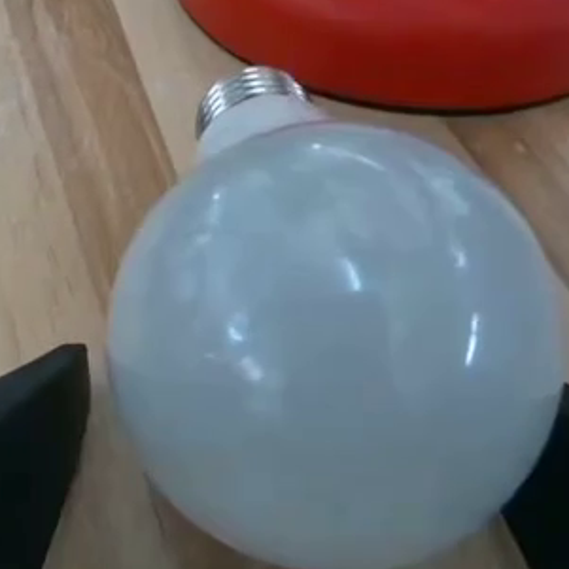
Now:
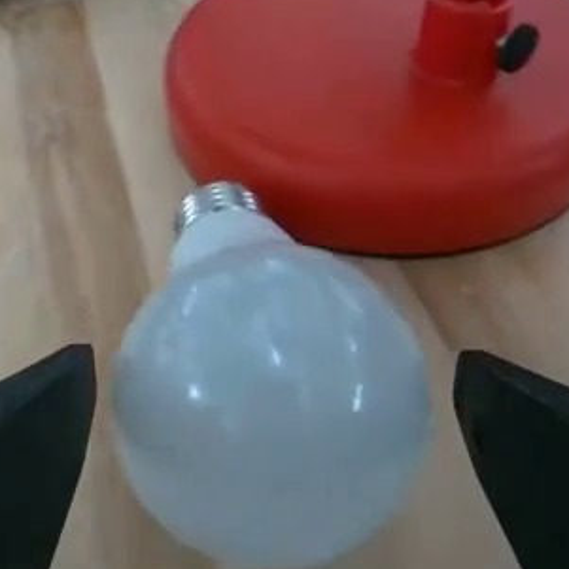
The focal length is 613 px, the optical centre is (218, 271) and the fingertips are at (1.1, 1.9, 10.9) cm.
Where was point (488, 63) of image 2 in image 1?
out of view
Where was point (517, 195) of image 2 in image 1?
out of view
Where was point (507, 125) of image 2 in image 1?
out of view
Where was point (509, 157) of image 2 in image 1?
out of view
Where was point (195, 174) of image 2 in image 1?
[205, 26]
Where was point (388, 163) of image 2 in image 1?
out of view
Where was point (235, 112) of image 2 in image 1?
out of view
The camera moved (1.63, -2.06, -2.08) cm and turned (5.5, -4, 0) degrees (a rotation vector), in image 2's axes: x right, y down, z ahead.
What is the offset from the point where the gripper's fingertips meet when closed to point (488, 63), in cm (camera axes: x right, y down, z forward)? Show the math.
In image 1: out of view, so can't triangulate
Depth by eye: about 17.2 cm
Right of the camera = (x - centre x) * depth / focal length = (488 - 218) * 17.2 / 613 = 7.6 cm
Down from the camera = (y - centre y) * depth / focal length = (63 - 271) * 17.2 / 613 = -5.8 cm
Offset = (right, down, depth) - fingertips = (7.6, -5.8, 17.2) - (1.1, 1.9, 10.9) = (6.5, -7.7, 6.3) cm
Between the fingers? no
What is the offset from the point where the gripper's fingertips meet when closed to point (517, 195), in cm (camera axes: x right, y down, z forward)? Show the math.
In image 1: out of view, so can't triangulate
Depth by eye: about 16.2 cm
Right of the camera = (x - centre x) * depth / focal length = (517 - 218) * 16.2 / 613 = 7.9 cm
Down from the camera = (y - centre y) * depth / focal length = (195 - 271) * 16.2 / 613 = -2.0 cm
Offset = (right, down, depth) - fingertips = (7.9, -2.0, 16.2) - (1.1, 1.9, 10.9) = (6.8, -3.9, 5.3) cm
Between the fingers? no
